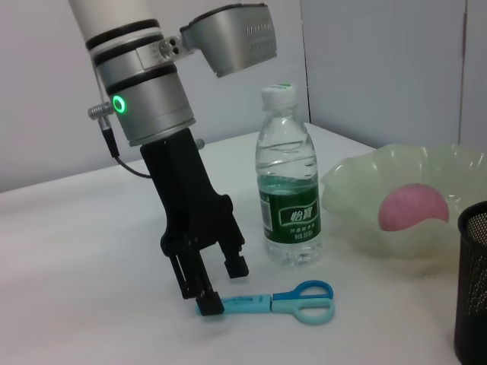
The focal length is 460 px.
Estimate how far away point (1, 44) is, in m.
0.730
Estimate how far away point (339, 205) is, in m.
0.485
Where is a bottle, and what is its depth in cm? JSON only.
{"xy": [289, 198], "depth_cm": 43.6}
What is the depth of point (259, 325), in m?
0.393
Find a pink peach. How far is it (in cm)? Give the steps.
Pixel: (411, 207)
Edges: (379, 212), (444, 199)
Size in the image = sqrt((444 - 379)^2 + (212 - 199)^2) = 66 px
Real size: about 6.3 cm
Distance from the camera = focal length * real size / size in the image = 460 * 6.3 / 66 = 43.9 cm
